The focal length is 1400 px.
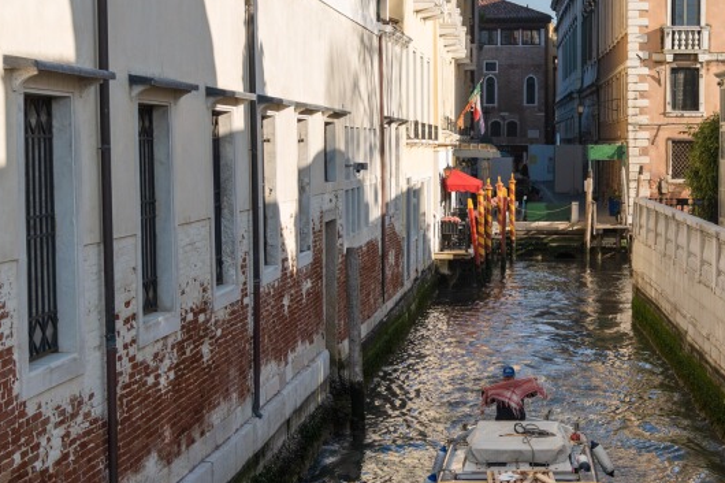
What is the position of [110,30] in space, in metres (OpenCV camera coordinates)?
(-1.61, -1.36, 9.25)

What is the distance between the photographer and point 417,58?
109ft

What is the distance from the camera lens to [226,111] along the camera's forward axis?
13.1m

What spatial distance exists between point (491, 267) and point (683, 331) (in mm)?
16288

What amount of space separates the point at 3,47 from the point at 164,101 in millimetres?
3160

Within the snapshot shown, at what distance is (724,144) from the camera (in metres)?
28.1

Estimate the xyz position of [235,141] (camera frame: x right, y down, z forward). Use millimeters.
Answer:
(-1176, -941, 13389)

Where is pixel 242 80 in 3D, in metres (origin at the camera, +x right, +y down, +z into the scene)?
(-1.11, -1.52, 13.40)

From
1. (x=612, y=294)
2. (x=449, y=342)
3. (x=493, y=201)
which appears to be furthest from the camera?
(x=493, y=201)

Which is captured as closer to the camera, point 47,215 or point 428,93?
point 47,215

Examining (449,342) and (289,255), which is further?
(449,342)

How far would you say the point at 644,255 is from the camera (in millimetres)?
29493

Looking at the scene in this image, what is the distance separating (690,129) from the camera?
4046cm

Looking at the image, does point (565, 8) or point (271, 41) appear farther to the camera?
point (565, 8)

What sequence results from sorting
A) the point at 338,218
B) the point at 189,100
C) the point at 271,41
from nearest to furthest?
the point at 189,100
the point at 271,41
the point at 338,218

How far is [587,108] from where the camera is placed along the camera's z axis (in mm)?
59065

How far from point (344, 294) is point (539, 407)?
3950 mm

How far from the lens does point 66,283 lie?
8.62 metres

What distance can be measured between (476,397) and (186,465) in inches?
362

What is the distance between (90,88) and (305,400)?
7973mm

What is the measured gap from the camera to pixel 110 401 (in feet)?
30.0

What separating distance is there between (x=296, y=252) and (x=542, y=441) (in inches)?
193

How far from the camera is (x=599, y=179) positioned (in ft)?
170
